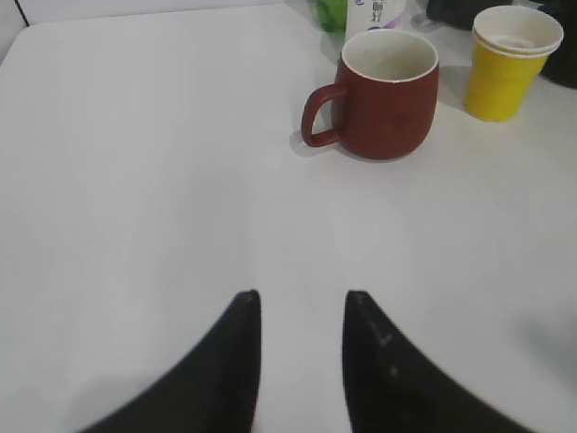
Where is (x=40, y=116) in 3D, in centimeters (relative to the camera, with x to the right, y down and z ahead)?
(-24.2, -9.8, 45.2)

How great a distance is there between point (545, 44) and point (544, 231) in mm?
152

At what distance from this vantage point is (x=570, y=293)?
31.1cm

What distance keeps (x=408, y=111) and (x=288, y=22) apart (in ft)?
0.86

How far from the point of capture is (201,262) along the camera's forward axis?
33.7cm

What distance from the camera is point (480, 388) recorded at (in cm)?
27.5

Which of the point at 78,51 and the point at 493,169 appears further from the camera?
the point at 78,51

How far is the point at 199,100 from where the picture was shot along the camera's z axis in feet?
1.51

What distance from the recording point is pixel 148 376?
0.29m

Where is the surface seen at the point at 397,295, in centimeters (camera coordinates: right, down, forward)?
(7.4, 5.4, 31.5)

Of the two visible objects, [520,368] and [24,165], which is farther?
[24,165]

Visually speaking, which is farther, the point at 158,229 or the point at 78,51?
the point at 78,51

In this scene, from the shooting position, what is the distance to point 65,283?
1.086ft

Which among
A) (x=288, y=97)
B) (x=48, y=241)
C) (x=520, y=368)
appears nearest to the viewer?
(x=520, y=368)

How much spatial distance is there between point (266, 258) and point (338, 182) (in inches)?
3.70

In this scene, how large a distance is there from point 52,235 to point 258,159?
0.571 feet

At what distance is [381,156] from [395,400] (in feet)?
1.09

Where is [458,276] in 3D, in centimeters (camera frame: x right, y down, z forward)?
(11.8, 4.2, 32.2)

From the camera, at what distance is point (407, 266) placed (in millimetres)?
329

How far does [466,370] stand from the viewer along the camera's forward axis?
28.2 cm

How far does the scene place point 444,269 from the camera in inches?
12.83

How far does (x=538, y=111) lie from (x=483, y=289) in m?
0.21

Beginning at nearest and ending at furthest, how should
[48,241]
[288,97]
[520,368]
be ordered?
[520,368]
[48,241]
[288,97]
